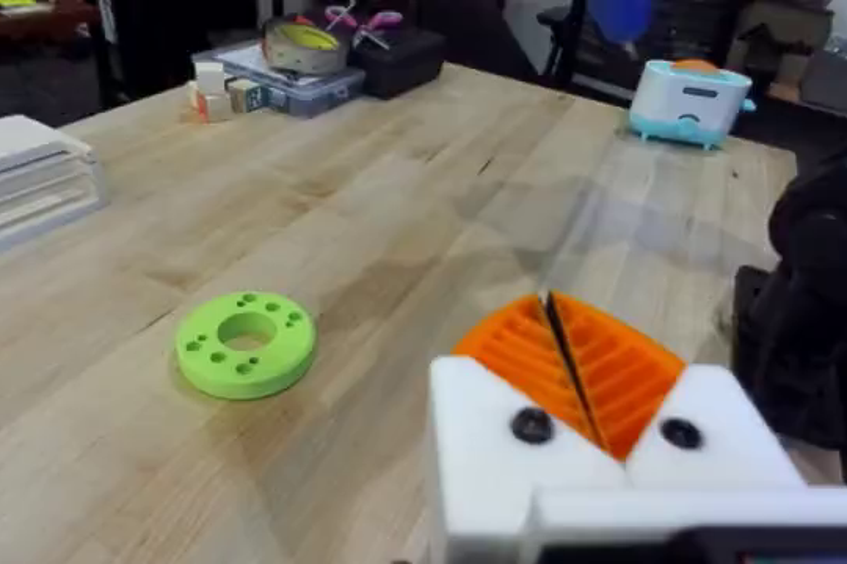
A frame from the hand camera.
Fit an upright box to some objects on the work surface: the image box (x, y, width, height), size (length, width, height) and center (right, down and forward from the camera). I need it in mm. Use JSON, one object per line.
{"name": "green plastic ring", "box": [176, 291, 139, 109], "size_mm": [83, 81, 20], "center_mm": [-115, 44, 373]}

